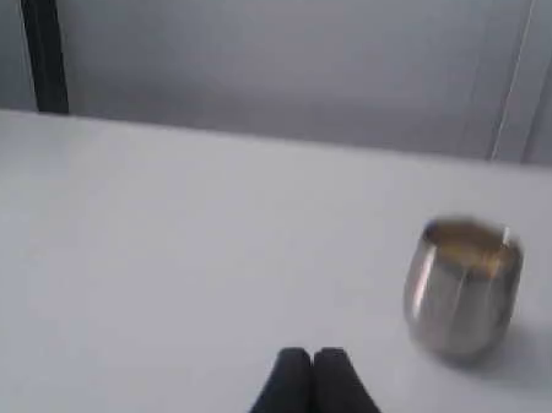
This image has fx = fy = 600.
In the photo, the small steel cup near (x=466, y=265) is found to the right of the gripper.
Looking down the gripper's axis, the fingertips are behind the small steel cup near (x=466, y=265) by 26 cm.
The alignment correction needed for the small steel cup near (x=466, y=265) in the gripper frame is 10 cm right and 9 cm down.
